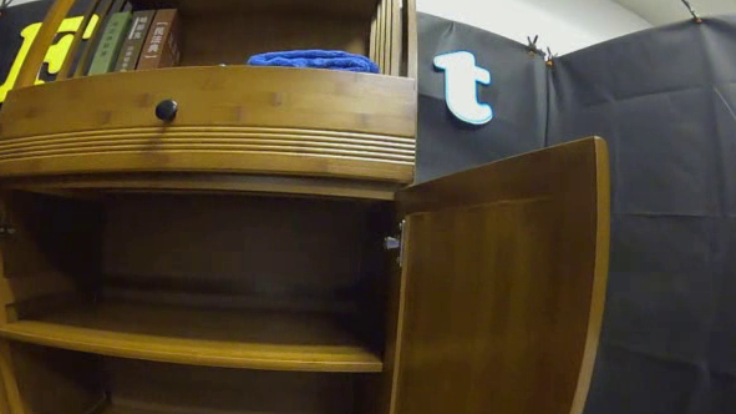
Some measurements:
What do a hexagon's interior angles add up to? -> The interior angles of a hexagon add up to 720 degrees.
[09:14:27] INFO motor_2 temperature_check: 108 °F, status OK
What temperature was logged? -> The logged temperature was 108 °F.
Is the single flat shelf @ <188, 341> or the spot at <491, 84> the nearer one? -> The single flat shelf @ <188, 341> and the spot at <491, 84> differ in depth, and the closer of them is the single flat shelf @ <188, 341>.
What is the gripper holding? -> Nothing; no gripper is in view
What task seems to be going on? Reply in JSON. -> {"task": "possibly opening or closing a cabinet door"}
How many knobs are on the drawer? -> Just one
